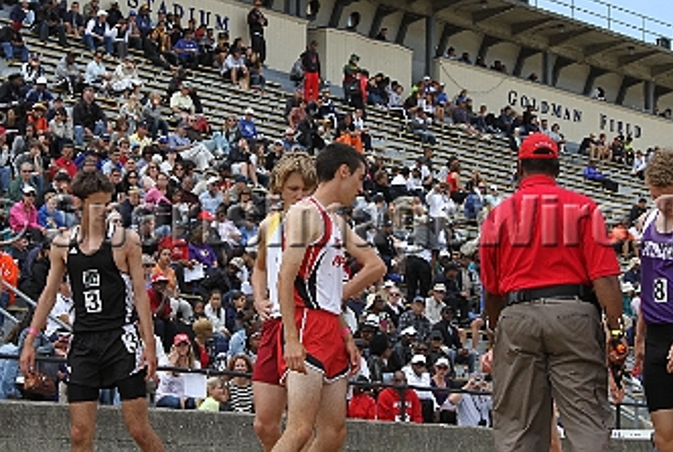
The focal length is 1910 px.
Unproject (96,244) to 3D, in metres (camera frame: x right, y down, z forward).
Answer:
(-1.44, 0.11, 11.49)

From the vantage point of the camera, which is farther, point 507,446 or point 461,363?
point 461,363

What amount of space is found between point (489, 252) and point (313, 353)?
105 cm

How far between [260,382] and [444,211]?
22.2 metres

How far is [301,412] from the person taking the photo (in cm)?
981

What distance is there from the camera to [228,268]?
24347 mm

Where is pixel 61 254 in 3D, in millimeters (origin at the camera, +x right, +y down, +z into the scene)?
(-1666, 172, 11610)

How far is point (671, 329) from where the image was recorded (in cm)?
1001

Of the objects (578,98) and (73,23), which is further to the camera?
(578,98)

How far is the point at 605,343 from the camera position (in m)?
9.66

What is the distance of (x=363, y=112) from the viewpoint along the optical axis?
39635mm

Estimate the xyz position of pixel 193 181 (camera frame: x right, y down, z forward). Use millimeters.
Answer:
(-1994, -622, 26664)

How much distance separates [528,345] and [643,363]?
90 centimetres

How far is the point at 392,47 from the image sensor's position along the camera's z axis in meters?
47.2

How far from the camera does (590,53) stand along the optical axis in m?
55.7

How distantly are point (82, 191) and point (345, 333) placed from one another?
2.12 meters

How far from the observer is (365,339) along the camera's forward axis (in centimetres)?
2399

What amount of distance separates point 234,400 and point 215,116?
1483cm

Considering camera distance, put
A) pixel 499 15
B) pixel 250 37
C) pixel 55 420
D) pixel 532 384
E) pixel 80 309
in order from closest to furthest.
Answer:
pixel 532 384 < pixel 80 309 < pixel 55 420 < pixel 250 37 < pixel 499 15

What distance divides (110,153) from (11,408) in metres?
10.1

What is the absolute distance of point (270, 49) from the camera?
43723 millimetres

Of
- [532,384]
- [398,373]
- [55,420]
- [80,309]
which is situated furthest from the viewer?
[398,373]

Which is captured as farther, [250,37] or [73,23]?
[250,37]
